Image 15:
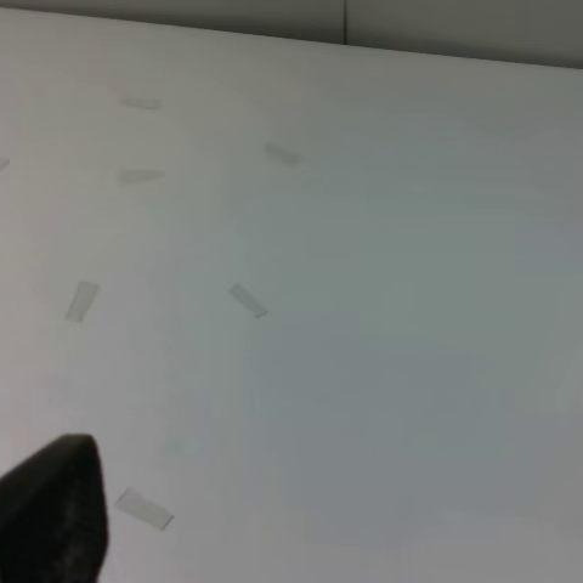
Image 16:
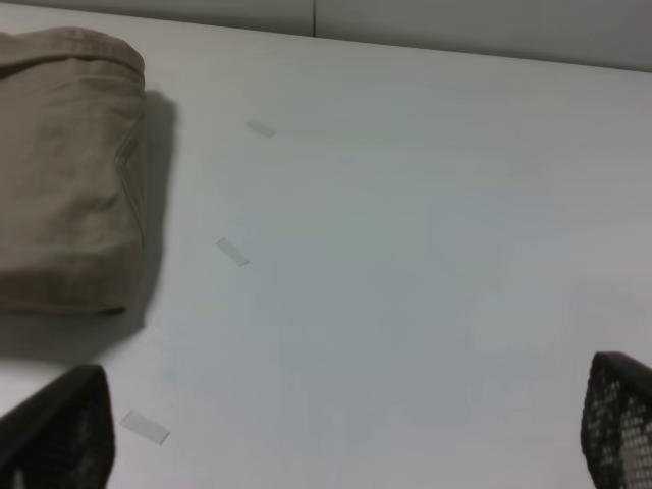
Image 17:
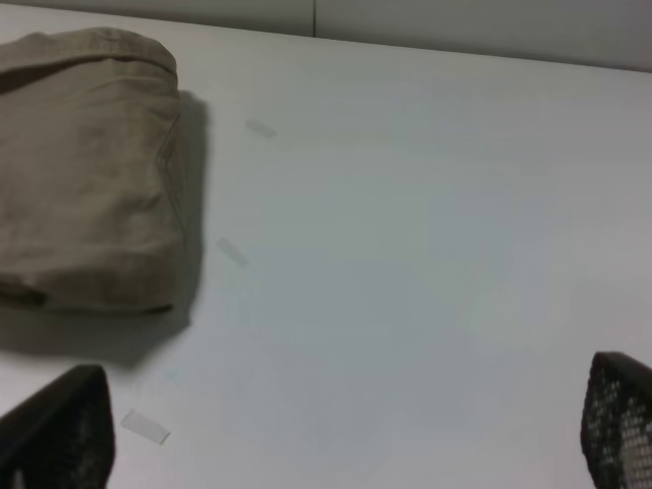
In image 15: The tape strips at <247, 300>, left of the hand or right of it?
left
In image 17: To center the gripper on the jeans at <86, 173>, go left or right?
left
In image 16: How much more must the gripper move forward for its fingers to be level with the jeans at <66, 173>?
11.9 inches
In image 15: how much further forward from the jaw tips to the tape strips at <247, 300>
12.8 inches
